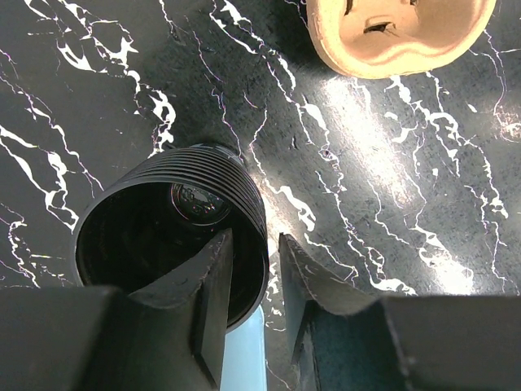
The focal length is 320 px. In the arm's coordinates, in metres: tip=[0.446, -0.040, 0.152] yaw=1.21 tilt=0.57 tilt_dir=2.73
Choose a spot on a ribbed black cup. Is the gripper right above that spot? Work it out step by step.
Ribbed black cup: at (131, 238)
Spot straight below the gripper: (257, 239)
Gap right in the picture ≈ -0.077 m
Gap up in the picture ≈ -0.020 m
Picture right, in the arm's axes = (cos(yaw), sin(yaw)) = (cos(1.21), sin(1.21)) = (0.353, 0.936)
Picture up, in the arm's axes = (-sin(yaw), cos(yaw)) = (-0.936, 0.353)
Move = gap right * picture right + gap up * picture up = -0.077 * (0.353, 0.936) + (-0.020) * (-0.936, 0.353) = (-0.008, -0.079) m
Goal = tip + move = (0.446, -0.040) + (-0.008, -0.079) = (0.438, -0.119) m
Length of the move = sqrt((-0.008)^2 + (-0.079)^2) = 0.079 m
Lined up (within 0.02 m)? 0.079 >= 0.02, so no
